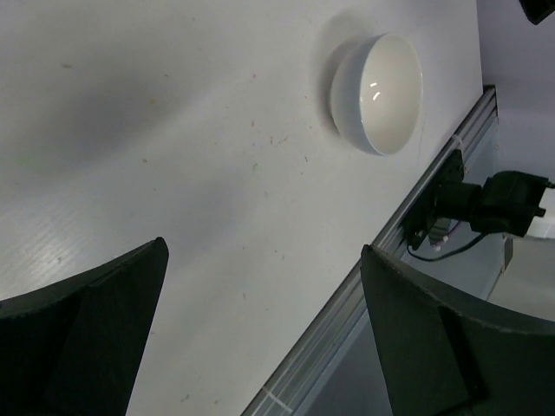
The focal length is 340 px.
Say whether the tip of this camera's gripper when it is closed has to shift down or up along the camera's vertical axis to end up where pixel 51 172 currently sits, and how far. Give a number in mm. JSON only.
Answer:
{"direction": "up", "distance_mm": 42}

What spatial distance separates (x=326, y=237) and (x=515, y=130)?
22.24 inches

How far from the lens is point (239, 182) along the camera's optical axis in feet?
1.021

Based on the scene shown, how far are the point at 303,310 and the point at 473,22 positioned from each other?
0.554 metres

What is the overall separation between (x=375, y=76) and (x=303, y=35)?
0.098m

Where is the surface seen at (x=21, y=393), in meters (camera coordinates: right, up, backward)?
(-0.052, -0.037, -0.069)

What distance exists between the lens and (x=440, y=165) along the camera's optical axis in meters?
0.577

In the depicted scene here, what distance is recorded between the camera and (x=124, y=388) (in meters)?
0.111

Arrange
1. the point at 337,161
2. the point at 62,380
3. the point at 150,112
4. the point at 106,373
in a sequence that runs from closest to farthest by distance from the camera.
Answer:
the point at 62,380
the point at 106,373
the point at 150,112
the point at 337,161

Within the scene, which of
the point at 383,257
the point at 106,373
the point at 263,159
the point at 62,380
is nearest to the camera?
the point at 62,380

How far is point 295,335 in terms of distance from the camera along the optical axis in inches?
16.04

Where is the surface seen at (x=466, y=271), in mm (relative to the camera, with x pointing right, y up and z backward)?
(443, -143, -783)

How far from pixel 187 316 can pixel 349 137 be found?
230mm

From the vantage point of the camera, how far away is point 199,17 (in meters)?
0.257

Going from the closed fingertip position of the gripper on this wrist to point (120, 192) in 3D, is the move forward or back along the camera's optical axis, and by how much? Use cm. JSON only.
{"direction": "forward", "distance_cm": 9.4}

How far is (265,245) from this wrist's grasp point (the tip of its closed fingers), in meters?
0.199

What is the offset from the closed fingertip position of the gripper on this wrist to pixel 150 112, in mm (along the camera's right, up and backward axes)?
(-86, 89, -98)

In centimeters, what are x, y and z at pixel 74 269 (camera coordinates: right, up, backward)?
(-14.0, -4.1, -23.3)

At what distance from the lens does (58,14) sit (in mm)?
201

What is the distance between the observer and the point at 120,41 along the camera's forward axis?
0.226m

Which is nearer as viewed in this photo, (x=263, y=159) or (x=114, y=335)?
(x=114, y=335)

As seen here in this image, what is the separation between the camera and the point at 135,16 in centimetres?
22.8

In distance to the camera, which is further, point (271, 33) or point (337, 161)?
point (337, 161)

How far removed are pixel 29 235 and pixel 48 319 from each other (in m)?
0.174

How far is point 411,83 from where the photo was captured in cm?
37.0

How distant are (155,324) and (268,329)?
0.136m

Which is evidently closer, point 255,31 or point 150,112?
point 150,112
